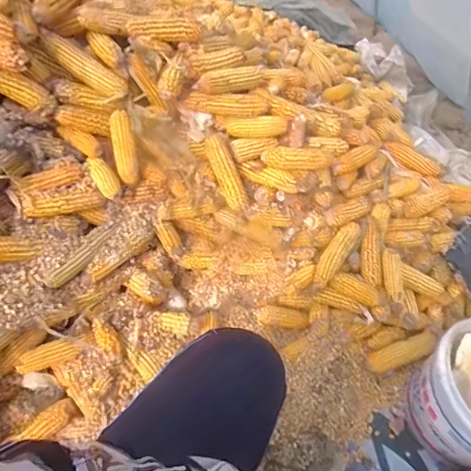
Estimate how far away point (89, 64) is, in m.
0.793
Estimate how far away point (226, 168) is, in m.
0.878
